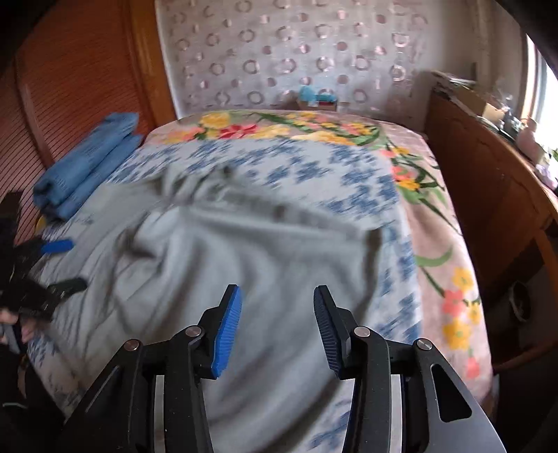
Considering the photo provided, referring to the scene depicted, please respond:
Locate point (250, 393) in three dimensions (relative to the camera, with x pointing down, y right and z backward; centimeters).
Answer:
(9.9, -1.7, -12.1)

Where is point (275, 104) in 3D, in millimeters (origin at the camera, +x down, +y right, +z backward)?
(-1225, -4, -1683)

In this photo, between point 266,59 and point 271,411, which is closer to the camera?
point 271,411

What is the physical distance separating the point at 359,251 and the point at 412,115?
2.018m

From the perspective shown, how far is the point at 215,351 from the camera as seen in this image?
7.0 centimetres

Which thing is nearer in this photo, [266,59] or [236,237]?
[236,237]

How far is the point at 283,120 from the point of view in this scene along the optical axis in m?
1.047

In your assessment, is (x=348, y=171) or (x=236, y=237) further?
(x=348, y=171)

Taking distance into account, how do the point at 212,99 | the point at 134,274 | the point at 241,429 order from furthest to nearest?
the point at 212,99 → the point at 134,274 → the point at 241,429

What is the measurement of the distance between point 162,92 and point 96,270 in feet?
7.315

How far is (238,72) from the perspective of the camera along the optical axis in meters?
1.483

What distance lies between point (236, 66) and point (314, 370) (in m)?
2.094

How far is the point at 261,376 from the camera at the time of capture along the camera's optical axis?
5.07 inches

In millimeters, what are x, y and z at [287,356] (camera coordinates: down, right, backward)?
(78, 8, -137)

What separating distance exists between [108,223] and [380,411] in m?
0.349

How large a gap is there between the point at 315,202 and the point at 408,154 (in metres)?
0.866

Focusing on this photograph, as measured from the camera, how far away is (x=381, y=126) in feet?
3.354

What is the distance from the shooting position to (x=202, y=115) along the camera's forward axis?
1.134 metres

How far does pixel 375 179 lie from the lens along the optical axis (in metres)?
0.273

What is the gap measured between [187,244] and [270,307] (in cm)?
10.2

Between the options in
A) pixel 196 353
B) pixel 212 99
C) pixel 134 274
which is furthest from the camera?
pixel 212 99

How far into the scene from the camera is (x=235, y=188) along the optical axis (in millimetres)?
254

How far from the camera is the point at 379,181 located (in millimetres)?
270
